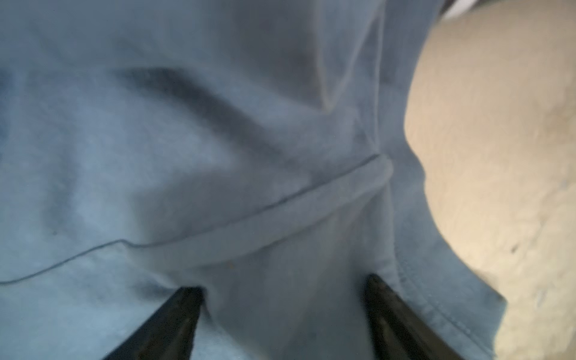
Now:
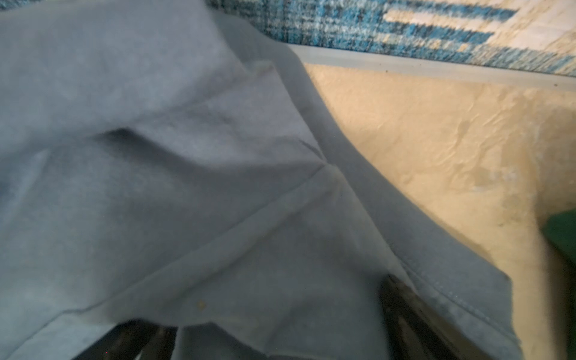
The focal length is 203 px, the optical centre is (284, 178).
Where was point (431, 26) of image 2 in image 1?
out of view
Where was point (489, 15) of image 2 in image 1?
out of view
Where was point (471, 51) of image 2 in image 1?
out of view
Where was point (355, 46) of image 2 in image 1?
out of view
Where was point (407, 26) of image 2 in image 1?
out of view
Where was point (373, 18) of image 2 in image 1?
out of view
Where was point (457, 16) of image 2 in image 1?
out of view
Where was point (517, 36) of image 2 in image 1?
out of view
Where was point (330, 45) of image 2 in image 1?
out of view
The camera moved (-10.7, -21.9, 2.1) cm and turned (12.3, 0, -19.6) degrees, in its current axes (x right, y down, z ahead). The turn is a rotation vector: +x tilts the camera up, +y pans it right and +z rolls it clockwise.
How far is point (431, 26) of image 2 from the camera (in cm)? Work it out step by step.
Match in image 1: out of view, so can't triangulate
Depth ≈ 12.6 cm
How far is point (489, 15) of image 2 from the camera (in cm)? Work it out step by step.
Match in image 1: out of view, so can't triangulate
Depth ≈ 11.6 cm
